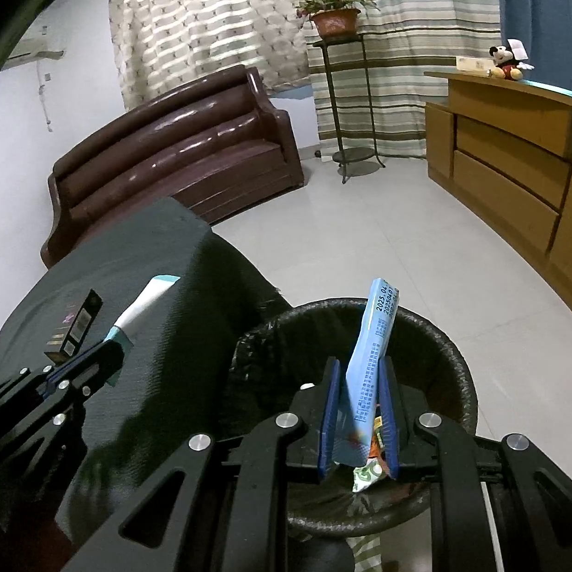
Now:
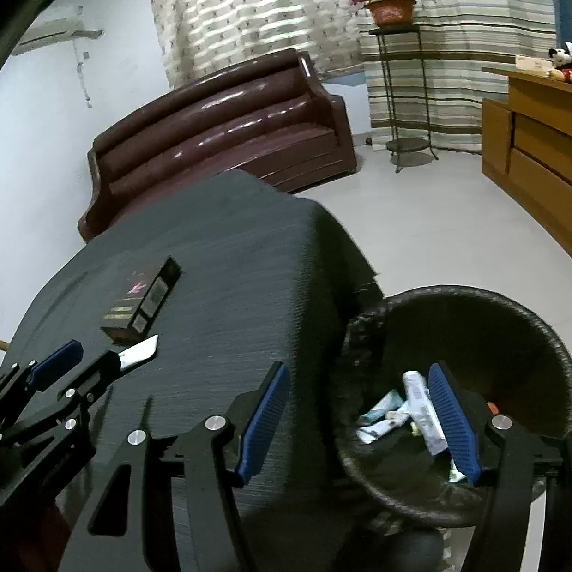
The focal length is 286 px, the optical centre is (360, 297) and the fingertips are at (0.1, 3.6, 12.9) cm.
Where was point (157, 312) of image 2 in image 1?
[83, 338]
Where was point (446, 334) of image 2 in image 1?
[342, 346]
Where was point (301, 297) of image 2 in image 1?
[172, 321]
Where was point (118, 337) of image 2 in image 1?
[57, 360]
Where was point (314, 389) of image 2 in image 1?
[209, 403]
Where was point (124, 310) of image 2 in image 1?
[59, 337]
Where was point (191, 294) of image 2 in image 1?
[106, 322]
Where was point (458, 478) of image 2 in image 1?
[361, 487]
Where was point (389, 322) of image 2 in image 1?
[280, 338]
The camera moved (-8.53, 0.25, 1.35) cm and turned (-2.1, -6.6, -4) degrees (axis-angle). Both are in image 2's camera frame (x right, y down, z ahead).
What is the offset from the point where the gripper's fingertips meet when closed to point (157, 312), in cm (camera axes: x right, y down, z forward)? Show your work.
In image 1: (83, 338)
Lens distortion: too large to triangulate
Depth by eye ≈ 20.4 cm
Right of the camera ≈ -17.9 cm
Down from the camera ≈ 1.4 cm
From the fingertips = (right, down, depth) − fingertips = (-17.9, 1.4, 20.4) − (0.1, 3.6, 12.9) = (-18.0, -2.2, 7.5) cm
Would the fingertips close on that exact spot? no
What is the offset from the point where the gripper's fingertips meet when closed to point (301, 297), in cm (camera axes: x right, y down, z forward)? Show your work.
In image 1: (172, 321)
Lens distortion: too large to triangulate
Depth by eye ≈ 19.2 cm
Right of the camera = (x − centre x) × depth ÷ focal length = (301 − 360) × 19.2 ÷ 286 = -4.0 cm
Down from the camera = (y − centre y) × depth ÷ focal length = (297 − 297) × 19.2 ÷ 286 = 0.0 cm
From the fingertips = (right, down, depth) − fingertips = (-4.0, 0.0, 19.2) − (0.1, 3.6, 12.9) = (-4.1, -3.6, 6.3) cm
Would the fingertips close on that exact spot? no
